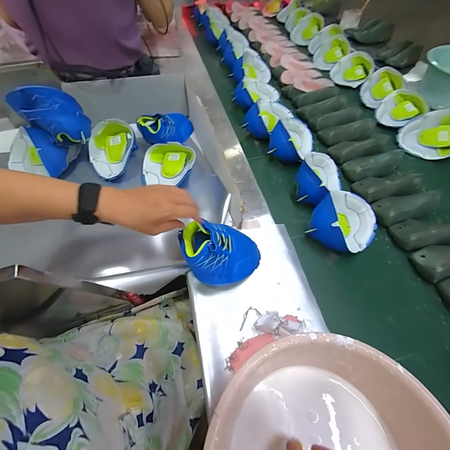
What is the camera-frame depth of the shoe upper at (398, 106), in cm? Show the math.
Opposite edges: (377, 121), (421, 95)
Actual size parallel to the image plane: about 19.1 cm
Apparent size = sqrt((421 - 377)^2 + (121 - 95)^2) = 51 px
Focal length: about 240 px
Depth = focal length * actual size / apparent size = 240 * 19.1 / 51 = 89.9 cm
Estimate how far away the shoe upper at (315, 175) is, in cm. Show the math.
Opposite edges: (315, 151), (315, 206)
Actual size parallel to the image plane: about 15.5 cm
Apparent size = 206 - 151 = 55 px
Depth = focal length * actual size / apparent size = 240 * 15.5 / 55 = 67.6 cm
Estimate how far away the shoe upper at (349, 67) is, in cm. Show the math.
Opposite edges: (367, 53), (336, 84)
Actual size parallel to the image plane: about 19.5 cm
Apparent size = sqrt((367 - 336)^2 + (84 - 53)^2) = 44 px
Depth = focal length * actual size / apparent size = 240 * 19.5 / 44 = 106.4 cm
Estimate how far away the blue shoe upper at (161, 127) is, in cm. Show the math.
Opposite edges: (138, 129), (193, 127)
Actual size parallel to the image plane: about 17.8 cm
Apparent size = sqrt((193 - 138)^2 + (129 - 127)^2) = 55 px
Depth = focal length * actual size / apparent size = 240 * 17.8 / 55 = 77.7 cm
